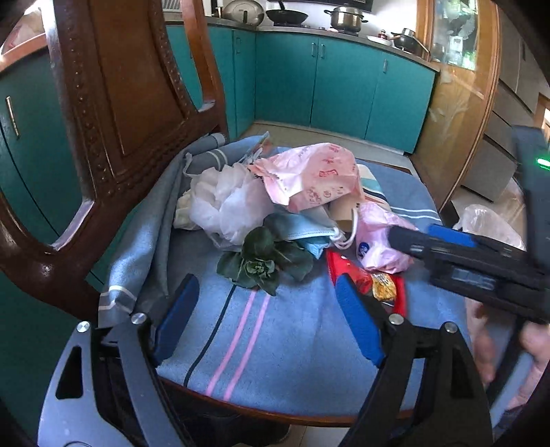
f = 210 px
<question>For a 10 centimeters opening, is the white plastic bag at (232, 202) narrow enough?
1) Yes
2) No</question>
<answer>1</answer>
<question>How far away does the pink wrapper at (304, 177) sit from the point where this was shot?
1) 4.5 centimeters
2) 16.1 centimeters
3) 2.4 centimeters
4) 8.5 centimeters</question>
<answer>2</answer>
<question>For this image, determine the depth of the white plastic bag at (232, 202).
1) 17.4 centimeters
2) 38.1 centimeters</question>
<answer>1</answer>
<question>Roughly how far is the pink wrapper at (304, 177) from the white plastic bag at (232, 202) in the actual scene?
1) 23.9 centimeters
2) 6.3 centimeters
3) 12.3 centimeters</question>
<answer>2</answer>
